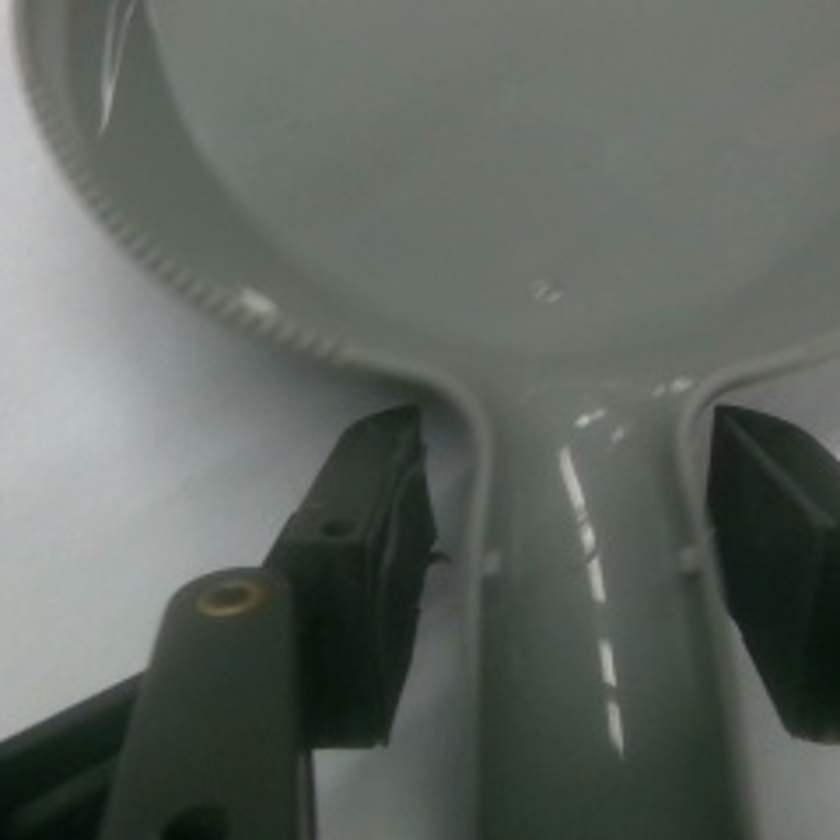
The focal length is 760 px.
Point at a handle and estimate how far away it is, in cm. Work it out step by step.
Location: (603, 656)
Edges: (478, 619), (723, 612)
Apparent size = √((723 − 478)² + (619 − 612)²) = 245 px
Actual size ≈ 2.9 cm
Depth = focal length × actual size ÷ apparent size = 760 × 2.9 ÷ 245 = 9.0 cm
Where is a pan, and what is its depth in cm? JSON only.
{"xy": [572, 208], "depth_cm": 13.9}
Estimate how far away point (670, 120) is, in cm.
15.0
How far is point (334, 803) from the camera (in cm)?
11.1
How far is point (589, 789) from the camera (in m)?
0.080
